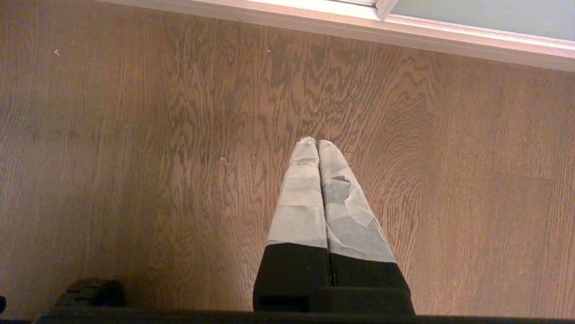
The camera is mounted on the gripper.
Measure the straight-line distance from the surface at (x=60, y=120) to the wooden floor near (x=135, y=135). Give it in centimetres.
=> 15.6 cm
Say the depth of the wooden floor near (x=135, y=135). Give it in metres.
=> It's about 0.588 m away.
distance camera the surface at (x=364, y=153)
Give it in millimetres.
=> It's 601 mm away.
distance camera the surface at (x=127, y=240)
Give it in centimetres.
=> Roughly 59.8 cm.
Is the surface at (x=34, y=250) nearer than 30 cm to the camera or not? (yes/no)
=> No
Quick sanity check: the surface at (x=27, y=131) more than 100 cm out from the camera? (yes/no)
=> No
